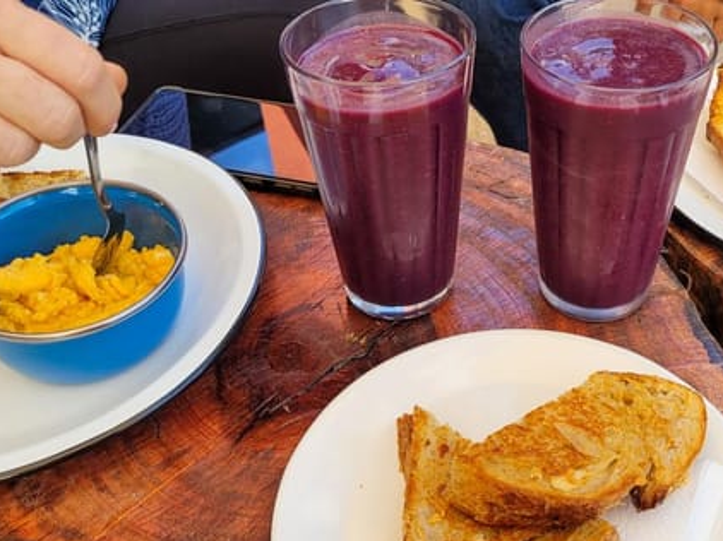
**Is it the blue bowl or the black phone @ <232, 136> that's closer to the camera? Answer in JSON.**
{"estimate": "blue bowl"}

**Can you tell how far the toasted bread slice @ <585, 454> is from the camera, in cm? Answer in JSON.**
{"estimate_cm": 50.8}

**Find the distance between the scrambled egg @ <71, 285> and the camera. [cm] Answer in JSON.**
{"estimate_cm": 57.0}

